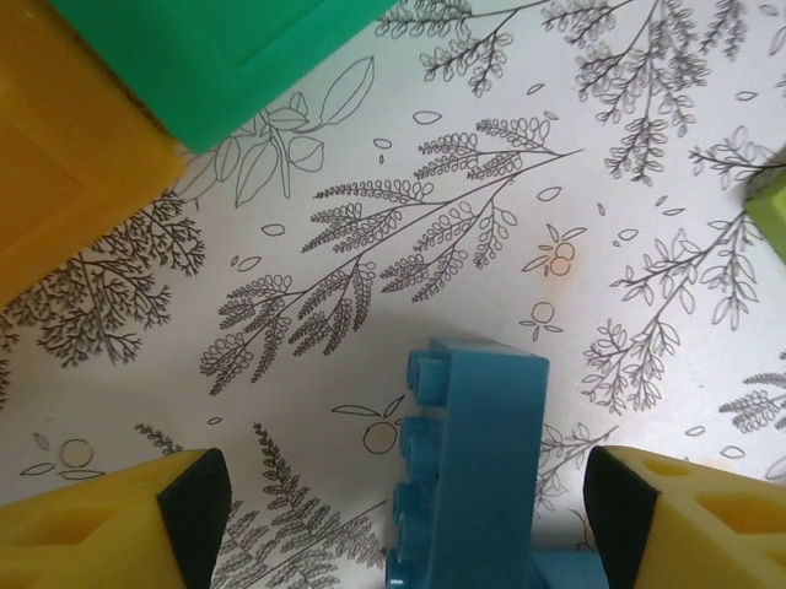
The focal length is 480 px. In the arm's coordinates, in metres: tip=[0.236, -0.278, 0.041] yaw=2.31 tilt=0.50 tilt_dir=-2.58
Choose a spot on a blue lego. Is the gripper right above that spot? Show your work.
Blue lego: pixel (462, 509)
Going straight down, the gripper lands at: (406, 470)
Gap right in the image ≈ 0.010 m
Gap up in the image ≈ -0.007 m
Image right, in the arm's axes = (cos(yaw), sin(yaw)) = (cos(2.31), sin(2.31)) = (-0.674, 0.739)
Image up, in the arm's axes = (-sin(yaw), cos(yaw)) = (-0.739, -0.674)
Move = gap right × image right + gap up × image up = 0.010 × (-0.674, 0.739) + (-0.007) × (-0.739, -0.674) = (-0.002, 0.012) m
New position = tip + move = (0.236, -0.278) + (-0.002, 0.012) = (0.234, -0.266) m
Distance to move = √((-0.002)² + 0.012²) = 0.012 m
Lined up (within 0.02 m)? 0.012 < 0.02, so yes
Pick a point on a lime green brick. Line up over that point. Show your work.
Lime green brick: pixel (765, 207)
Going straight down, the gripper lands at: (406, 470)
Gap right in the image ≈ 0.097 m
Gap up in the image ≈ 0.056 m
Image right, in the arm's axes = (cos(yaw), sin(yaw)) = (cos(2.31), sin(2.31)) = (-0.674, 0.739)
Image up, in the arm's axes = (-sin(yaw), cos(yaw)) = (-0.739, -0.674)
Move = gap right × image right + gap up × image up = 0.097 × (-0.674, 0.739) + 0.056 × (-0.739, -0.674) = (-0.107, 0.034) m
New position = tip + move = (0.236, -0.278) + (-0.107, 0.034) = (0.129, -0.244) m
Distance to move = √((-0.107)² + 0.034²) = 0.112 m
Already lined up (within 0.02 m)? 0.112 ≥ 0.02, so no
